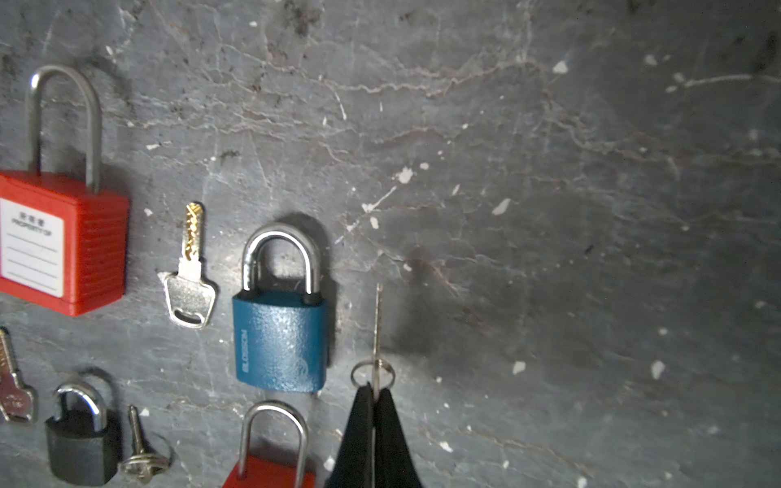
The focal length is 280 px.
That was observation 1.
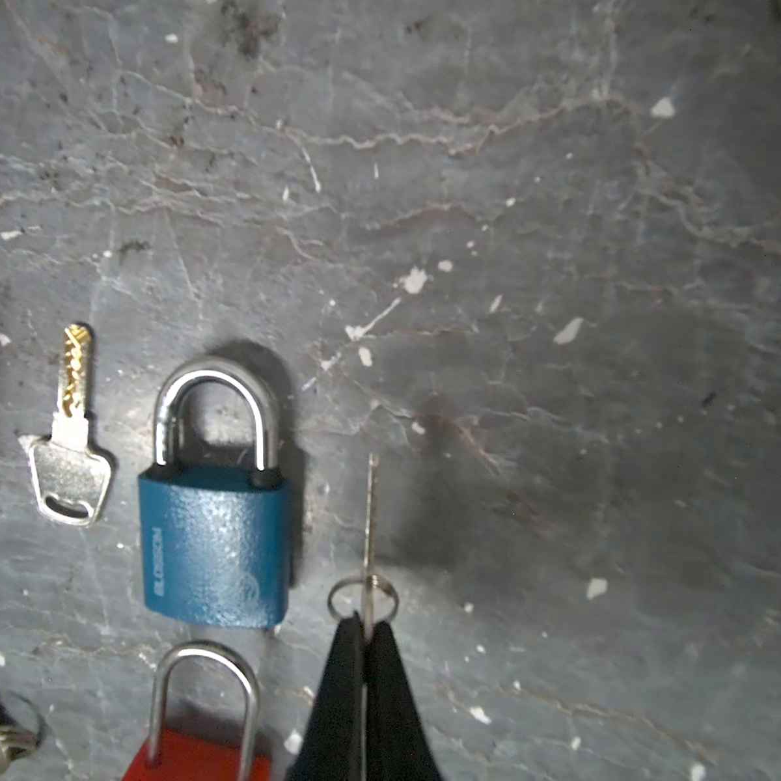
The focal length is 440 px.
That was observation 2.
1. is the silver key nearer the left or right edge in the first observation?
Left.
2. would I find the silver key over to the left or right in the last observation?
Left.
